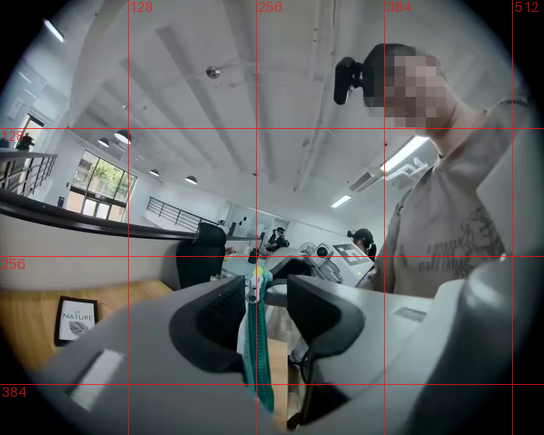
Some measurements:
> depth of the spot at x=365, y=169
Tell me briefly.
2.71m or so.
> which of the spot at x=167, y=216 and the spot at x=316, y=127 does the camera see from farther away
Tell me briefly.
That's the spot at x=167, y=216.
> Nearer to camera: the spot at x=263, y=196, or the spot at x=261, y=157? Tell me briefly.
The spot at x=261, y=157.
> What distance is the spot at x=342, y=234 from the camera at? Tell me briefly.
Depth: 4.87m.
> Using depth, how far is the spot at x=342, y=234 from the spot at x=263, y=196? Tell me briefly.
I'd say 3.74m.
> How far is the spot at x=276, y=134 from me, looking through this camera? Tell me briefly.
It's 3.00m away.
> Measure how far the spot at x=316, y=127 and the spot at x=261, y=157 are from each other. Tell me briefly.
They're about 2.56m apart.
